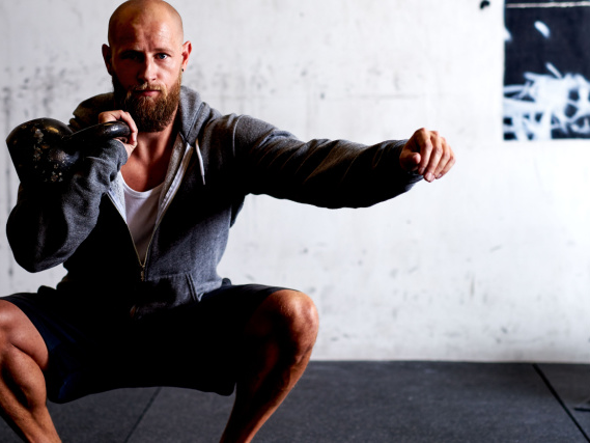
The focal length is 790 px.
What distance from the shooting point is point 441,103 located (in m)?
3.34

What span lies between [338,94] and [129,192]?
1456 mm

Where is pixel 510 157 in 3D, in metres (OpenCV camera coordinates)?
(0.92, -0.27, 3.32)

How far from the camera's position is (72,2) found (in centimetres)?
338

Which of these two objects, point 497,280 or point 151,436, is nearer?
point 151,436

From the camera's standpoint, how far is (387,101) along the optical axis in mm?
3349

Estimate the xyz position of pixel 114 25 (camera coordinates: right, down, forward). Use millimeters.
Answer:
(-492, -535, 2161)

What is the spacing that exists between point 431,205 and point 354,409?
3.33 feet

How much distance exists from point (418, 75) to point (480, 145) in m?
0.40

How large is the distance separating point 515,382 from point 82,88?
219 centimetres

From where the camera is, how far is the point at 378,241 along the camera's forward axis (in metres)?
3.42

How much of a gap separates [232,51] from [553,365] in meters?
1.92

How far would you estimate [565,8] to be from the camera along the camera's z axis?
3.24m

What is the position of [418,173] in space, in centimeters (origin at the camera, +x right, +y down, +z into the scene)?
(26, -10, 167)

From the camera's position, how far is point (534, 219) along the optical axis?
335 centimetres

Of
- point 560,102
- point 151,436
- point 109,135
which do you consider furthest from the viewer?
point 560,102

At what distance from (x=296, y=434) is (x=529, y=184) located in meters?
1.52

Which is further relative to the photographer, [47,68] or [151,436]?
[47,68]

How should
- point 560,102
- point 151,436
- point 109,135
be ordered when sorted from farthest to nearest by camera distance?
point 560,102 → point 151,436 → point 109,135

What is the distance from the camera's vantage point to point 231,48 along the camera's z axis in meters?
3.37

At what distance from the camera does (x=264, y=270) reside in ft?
11.4

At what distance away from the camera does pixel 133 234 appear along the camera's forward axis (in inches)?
83.8

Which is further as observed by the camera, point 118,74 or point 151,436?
point 151,436
